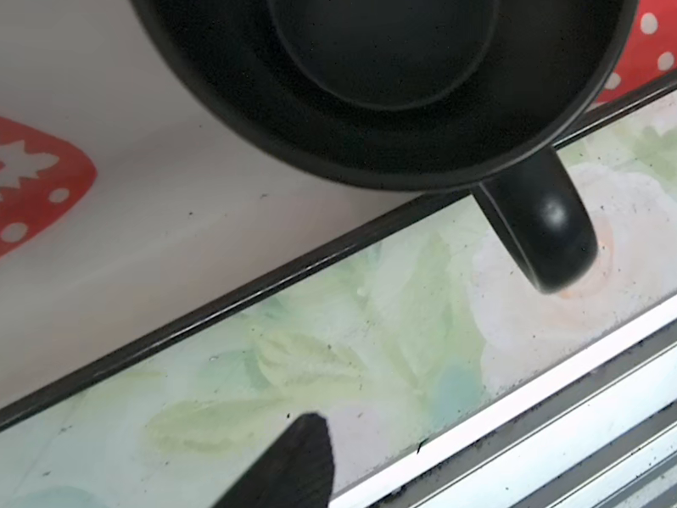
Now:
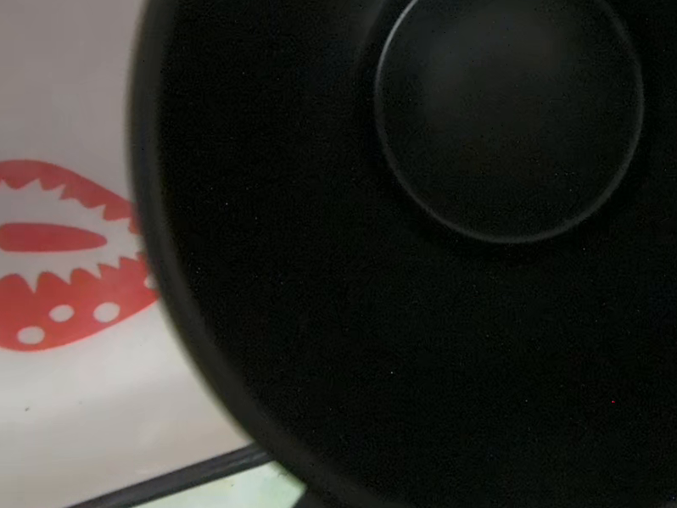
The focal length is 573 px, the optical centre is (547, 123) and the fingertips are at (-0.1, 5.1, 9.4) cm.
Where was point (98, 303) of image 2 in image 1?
[4, 225]
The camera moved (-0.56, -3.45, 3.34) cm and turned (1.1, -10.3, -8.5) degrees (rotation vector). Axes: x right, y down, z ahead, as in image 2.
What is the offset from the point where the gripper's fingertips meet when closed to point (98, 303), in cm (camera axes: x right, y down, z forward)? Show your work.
Same point in image 1: (4, 225)
Lens distortion: small
Without the rotation = (4, 225) rotated by (-1.1, 10.3, 8.5) degrees = (163, 158)
Disparity in y = 158 − 303 = -145 px
Pixels from centre = 158 − 123 = 35 px
Depth = (focal length × move down − pixels from centre × move ahead) / disparity = (573 × (-3.45) − 35 × 3.34) / (-145) = (-1976.85 − 116.9) / (-145) = -2093.75 / (-145) = 14.4 cm
Right of the camera ≈ -11.2 cm
Down from the camera ≈ 4.3 cm
Offset = (right, down, depth) − fingertips = (-11.2, 4.3, 14.4) − (-0.1, 5.1, 9.4) = (-11.1, -0.8, 5.0) cm
Is that point where the fingertips would close? no
